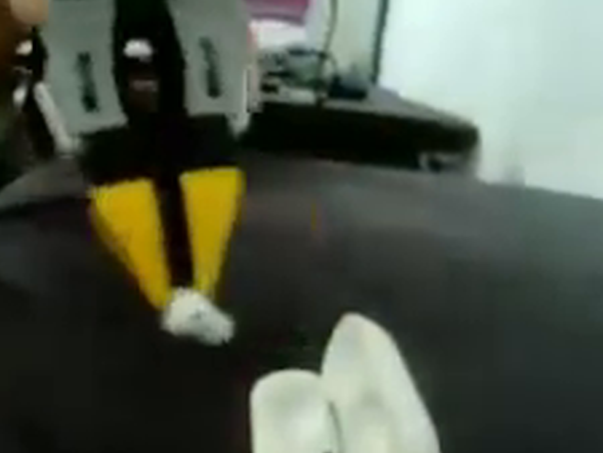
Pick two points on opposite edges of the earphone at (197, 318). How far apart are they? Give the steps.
Physical span ≈ 2.6 cm
Edge pixels: (167, 303), (232, 336)
Span in the image = √((232 - 167)² + (336 - 303)²) = 73 px
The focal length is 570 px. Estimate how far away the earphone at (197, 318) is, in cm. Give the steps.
Distance = focal length · physical span / span in the image = 570 · 2.6 / 73 = 20.3 cm
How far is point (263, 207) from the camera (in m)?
0.412
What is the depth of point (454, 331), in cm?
25.3
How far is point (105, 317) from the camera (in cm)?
22.6
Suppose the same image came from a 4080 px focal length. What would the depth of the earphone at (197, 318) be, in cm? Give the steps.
Distance = focal length · physical span / span in the image = 4080 · 2.6 / 73 = 145.3 cm
